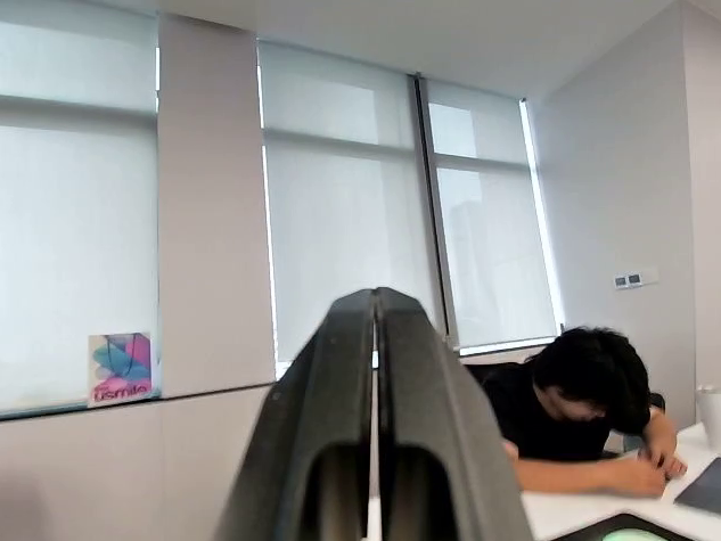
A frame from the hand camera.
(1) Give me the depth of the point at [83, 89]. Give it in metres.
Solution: 1.71
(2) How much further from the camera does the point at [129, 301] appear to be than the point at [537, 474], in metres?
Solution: 0.78
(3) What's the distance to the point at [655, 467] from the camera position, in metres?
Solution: 0.76
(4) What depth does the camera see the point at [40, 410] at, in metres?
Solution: 1.39
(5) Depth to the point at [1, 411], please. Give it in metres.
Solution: 1.36
